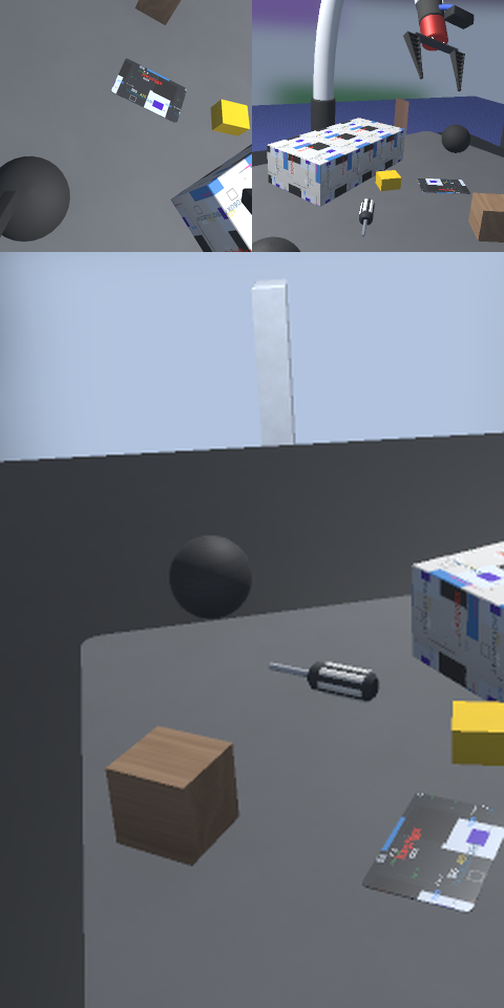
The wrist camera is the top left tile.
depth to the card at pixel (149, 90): 36.4cm
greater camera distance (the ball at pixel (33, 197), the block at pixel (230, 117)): The block
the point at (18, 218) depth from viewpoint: 21.0cm
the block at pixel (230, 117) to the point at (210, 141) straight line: 3.6cm
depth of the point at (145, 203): 30.8cm
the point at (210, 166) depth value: 34.9cm
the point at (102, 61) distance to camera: 36.0cm
